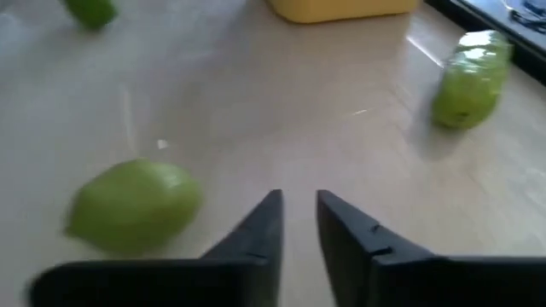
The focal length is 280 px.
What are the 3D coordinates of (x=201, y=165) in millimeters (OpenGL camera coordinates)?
(-50, -7, -184)

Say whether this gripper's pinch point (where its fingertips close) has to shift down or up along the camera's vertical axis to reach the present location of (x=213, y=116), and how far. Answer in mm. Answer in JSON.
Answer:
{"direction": "up", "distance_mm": 48}

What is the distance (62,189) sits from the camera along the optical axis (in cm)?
16.6

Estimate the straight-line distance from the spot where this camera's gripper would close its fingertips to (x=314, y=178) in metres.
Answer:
0.08

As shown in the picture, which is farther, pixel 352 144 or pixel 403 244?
pixel 352 144

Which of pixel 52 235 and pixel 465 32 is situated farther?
pixel 465 32

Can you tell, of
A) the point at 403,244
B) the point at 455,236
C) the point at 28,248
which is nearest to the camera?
the point at 403,244

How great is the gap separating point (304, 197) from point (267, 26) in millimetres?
208

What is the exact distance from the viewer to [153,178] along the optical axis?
0.13 metres

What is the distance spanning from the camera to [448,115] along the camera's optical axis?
0.20 metres

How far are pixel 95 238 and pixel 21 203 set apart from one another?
7.7 cm

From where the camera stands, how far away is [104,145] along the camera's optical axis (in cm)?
18.8

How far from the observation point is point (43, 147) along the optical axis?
18.3cm

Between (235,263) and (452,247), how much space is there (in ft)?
0.56

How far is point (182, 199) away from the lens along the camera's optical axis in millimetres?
138

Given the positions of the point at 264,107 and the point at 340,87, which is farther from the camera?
the point at 340,87

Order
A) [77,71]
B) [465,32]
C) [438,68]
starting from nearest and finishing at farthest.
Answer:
[77,71] < [438,68] < [465,32]

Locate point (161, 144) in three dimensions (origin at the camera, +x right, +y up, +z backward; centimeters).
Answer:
(-8.0, 0.7, -19.2)

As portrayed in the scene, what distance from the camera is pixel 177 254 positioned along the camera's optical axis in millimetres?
148

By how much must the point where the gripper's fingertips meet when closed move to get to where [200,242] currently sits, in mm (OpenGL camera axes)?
(-53, -30, -44)

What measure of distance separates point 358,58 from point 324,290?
21.8 cm

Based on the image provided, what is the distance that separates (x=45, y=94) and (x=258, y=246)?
24.0 centimetres

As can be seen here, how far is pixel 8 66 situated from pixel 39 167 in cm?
12.3

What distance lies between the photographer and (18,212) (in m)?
0.15

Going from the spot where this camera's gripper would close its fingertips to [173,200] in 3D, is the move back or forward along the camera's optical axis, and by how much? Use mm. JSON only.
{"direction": "forward", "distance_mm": 24}

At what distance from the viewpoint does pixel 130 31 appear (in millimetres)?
273

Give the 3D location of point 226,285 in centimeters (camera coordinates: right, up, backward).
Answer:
(-0.7, -1.7, -3.6)
